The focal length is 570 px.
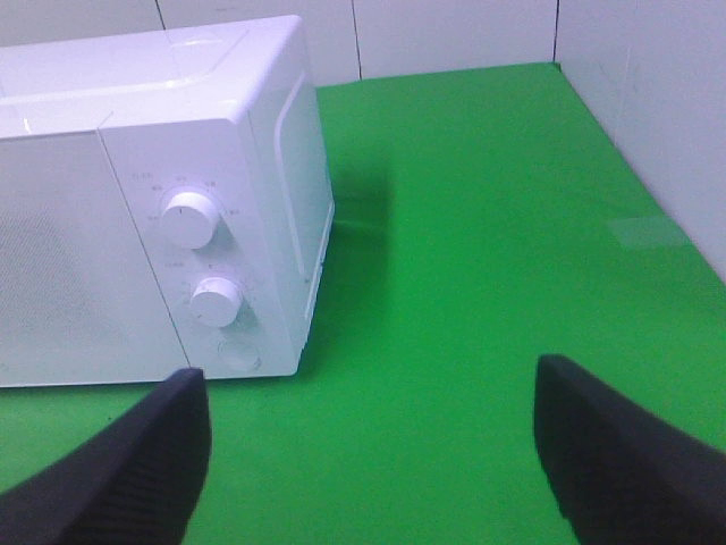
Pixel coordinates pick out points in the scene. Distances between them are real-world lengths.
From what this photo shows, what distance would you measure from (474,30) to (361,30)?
16.9 centimetres

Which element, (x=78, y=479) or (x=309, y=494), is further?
(x=309, y=494)

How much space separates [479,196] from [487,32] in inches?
15.19

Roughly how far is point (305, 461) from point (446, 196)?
33.0 centimetres

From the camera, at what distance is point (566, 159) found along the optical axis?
637 millimetres

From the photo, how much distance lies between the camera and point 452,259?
1.642ft

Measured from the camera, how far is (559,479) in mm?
106

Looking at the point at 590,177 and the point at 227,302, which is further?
the point at 590,177

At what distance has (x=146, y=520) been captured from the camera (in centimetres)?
9.4

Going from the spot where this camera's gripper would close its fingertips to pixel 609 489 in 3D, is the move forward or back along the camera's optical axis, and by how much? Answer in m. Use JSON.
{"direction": "back", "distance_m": 0.032}

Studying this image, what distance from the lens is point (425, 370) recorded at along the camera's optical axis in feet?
1.30

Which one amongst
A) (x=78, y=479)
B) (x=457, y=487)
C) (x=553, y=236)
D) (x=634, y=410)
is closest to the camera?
(x=78, y=479)

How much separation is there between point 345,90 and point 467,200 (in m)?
0.39

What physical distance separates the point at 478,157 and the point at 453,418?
37.6cm

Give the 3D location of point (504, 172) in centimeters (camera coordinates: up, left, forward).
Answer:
(8.8, -15.5, 62.6)

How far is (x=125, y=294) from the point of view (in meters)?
0.36

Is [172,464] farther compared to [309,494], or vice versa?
[309,494]

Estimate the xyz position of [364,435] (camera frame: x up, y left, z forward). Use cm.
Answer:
(-11.5, -0.1, 35.6)

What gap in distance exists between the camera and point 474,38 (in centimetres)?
85.8

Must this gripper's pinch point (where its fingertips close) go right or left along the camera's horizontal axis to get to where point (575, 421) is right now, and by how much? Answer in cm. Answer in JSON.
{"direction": "right", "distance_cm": 3.7}

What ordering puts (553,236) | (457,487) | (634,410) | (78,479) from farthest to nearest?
1. (553,236)
2. (457,487)
3. (634,410)
4. (78,479)

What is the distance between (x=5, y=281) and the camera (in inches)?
14.13

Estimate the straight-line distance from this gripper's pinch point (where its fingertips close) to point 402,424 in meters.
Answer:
0.25

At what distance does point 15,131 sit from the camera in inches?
12.19

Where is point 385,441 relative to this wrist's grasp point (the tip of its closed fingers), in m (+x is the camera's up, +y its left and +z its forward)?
(-0.085, -0.013, 0.231)

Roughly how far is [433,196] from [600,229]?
0.539 feet

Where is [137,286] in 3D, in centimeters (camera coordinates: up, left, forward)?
(-2.2, 14.1, 35.7)
